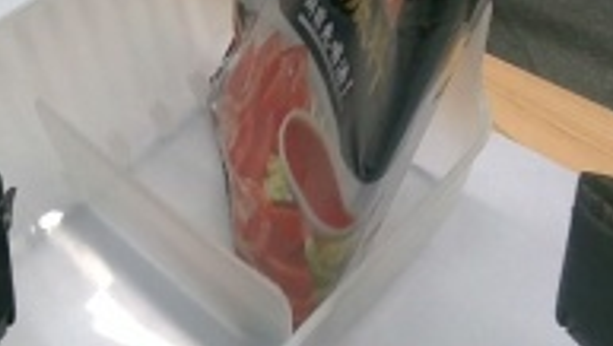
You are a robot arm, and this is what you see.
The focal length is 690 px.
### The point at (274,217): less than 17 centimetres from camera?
No.

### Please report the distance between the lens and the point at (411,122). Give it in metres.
0.158 metres.

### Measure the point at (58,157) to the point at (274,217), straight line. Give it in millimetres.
108 millimetres.

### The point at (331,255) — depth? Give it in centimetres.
19.2 centimetres.

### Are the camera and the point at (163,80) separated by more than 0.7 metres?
No.

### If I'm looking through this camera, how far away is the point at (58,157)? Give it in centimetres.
27.2 centimetres.

